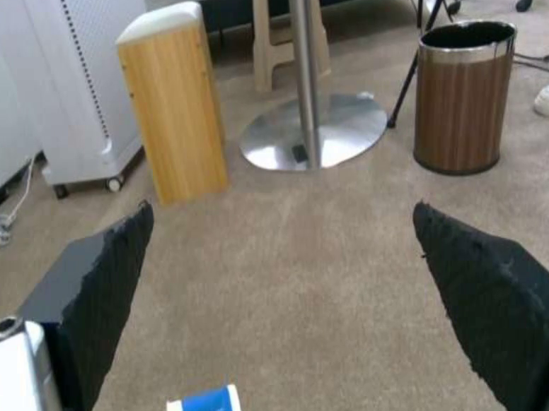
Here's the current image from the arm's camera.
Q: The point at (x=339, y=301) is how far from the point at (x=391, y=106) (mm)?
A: 823
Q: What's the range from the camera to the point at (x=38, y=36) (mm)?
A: 1025
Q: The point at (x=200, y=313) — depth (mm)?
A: 739
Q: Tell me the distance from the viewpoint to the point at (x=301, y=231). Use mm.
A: 874
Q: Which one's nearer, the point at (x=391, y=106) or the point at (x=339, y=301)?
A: point at (x=339, y=301)
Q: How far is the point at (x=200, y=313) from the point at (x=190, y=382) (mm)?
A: 138
